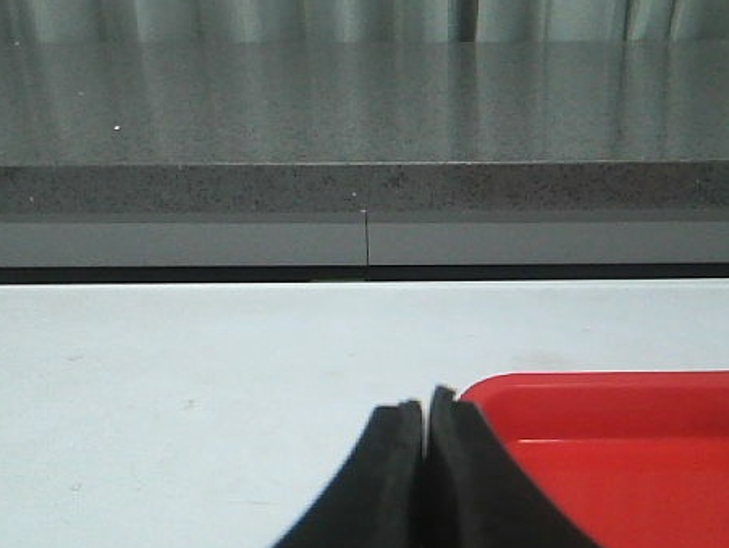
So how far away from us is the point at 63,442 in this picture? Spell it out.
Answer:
Forty-six centimetres.
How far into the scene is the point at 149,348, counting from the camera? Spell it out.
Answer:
Fifty-five centimetres.
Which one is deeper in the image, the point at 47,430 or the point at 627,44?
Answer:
The point at 627,44.
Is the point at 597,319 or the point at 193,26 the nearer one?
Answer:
The point at 597,319.
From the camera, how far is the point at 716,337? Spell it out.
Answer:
Fifty-three centimetres.
